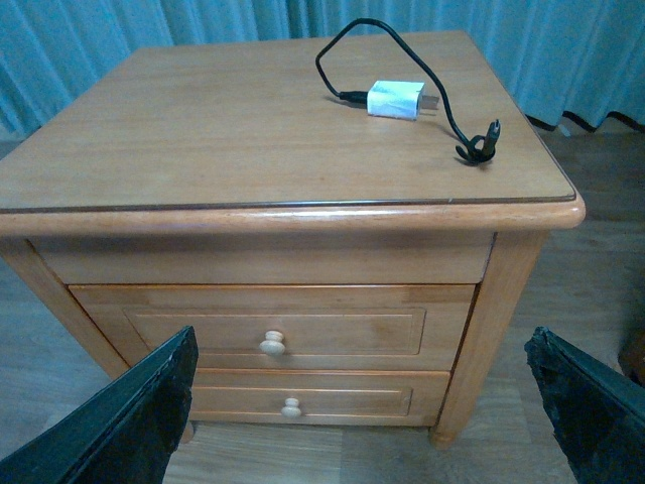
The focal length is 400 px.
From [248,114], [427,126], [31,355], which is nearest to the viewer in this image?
[427,126]

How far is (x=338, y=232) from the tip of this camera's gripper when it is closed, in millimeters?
196

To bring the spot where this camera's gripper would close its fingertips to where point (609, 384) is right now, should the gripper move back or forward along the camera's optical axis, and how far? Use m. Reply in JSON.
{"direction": "back", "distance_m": 0.024}

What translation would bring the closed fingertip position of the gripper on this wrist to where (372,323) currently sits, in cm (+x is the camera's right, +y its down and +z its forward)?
(4.0, 5.1, 28.8)

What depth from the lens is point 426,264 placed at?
0.327m

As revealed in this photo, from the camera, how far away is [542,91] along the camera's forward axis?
1.290m

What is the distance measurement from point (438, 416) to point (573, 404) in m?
0.497

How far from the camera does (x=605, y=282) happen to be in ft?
2.773

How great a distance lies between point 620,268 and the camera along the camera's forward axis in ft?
2.864

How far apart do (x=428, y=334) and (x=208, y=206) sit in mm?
245

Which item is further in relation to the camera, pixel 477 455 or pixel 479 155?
pixel 477 455

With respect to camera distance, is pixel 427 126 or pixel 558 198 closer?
pixel 558 198

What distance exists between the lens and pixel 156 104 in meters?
0.444

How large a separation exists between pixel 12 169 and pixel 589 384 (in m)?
0.440

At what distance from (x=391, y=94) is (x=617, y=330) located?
0.704m

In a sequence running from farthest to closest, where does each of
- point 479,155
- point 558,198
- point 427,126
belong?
point 427,126, point 479,155, point 558,198

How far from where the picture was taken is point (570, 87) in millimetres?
1266

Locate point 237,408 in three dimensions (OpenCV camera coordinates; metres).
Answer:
(-0.115, 0.218, 0.538)

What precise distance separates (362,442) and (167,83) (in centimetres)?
59.8

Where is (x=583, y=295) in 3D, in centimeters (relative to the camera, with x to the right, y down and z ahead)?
(54.0, 10.1, 82.5)

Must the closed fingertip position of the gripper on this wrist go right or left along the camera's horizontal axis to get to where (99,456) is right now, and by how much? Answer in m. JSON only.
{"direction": "left", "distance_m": 0.043}

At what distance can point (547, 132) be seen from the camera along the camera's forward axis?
133.2 centimetres

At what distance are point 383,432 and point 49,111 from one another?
156.9 centimetres

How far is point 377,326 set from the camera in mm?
390

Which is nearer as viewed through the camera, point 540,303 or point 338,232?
point 338,232

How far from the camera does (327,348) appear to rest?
424mm

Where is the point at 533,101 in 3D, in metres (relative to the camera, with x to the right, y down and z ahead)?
(0.698, -0.483, 1.318)
